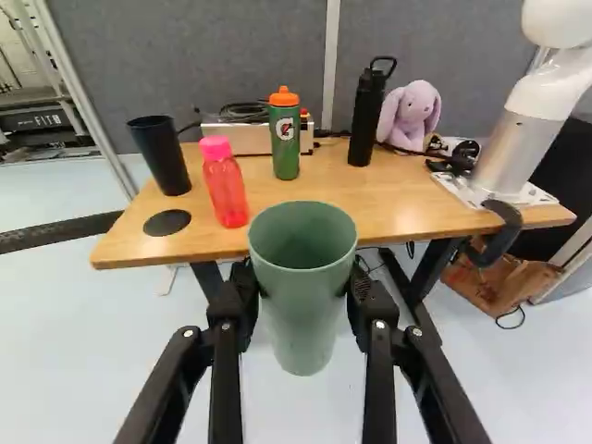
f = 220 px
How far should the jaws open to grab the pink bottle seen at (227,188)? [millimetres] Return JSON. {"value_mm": 65}
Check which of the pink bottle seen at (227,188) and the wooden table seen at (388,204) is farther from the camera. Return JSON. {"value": "wooden table"}
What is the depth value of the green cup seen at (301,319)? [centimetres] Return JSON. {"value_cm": 15.7}
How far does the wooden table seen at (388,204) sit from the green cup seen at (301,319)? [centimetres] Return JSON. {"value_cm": 44.3}
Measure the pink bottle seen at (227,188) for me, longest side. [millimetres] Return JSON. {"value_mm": 172}
